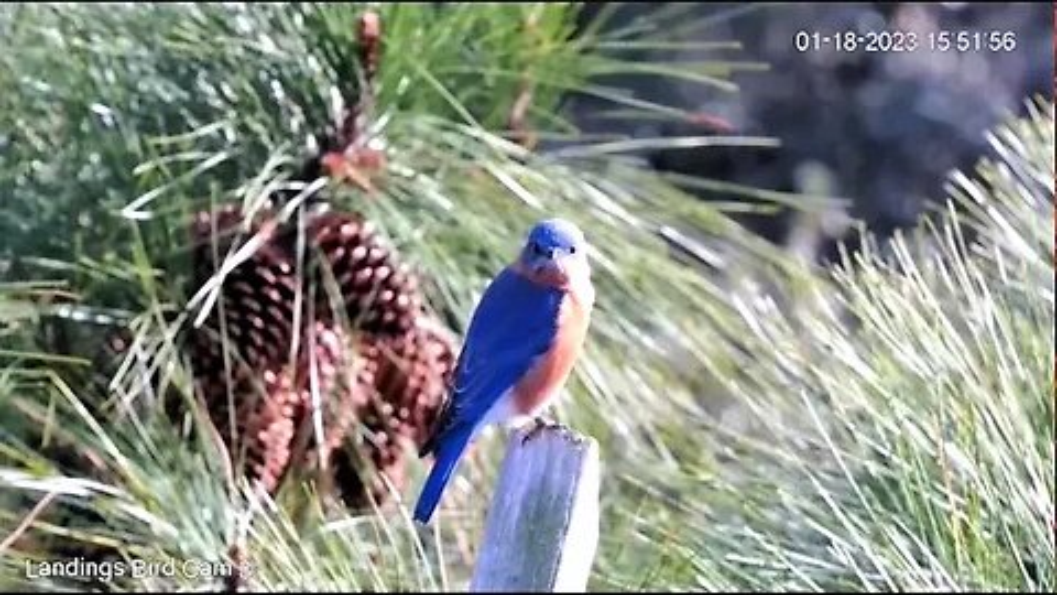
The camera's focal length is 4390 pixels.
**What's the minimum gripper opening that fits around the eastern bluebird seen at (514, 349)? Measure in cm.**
around 5.4 centimeters

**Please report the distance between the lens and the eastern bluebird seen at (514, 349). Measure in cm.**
around 212.5 centimeters

